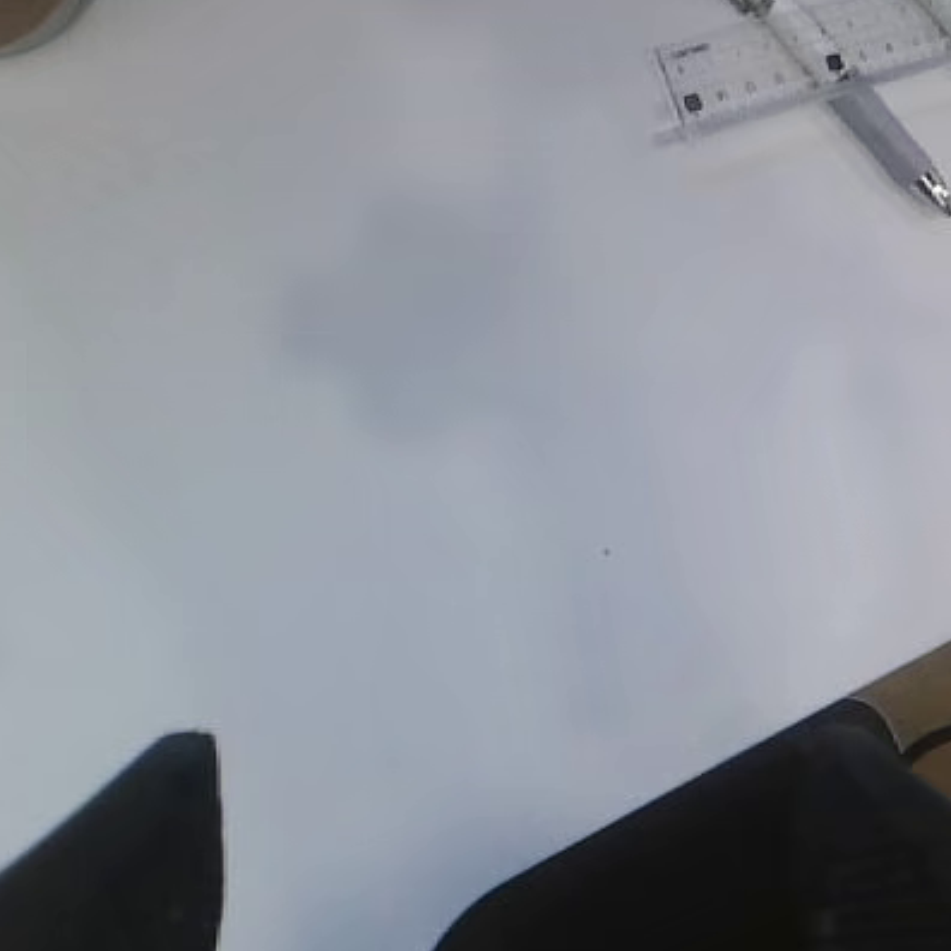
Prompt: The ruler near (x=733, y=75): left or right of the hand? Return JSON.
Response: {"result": "right"}

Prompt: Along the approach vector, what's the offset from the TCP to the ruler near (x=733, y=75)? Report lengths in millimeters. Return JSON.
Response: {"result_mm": 287}

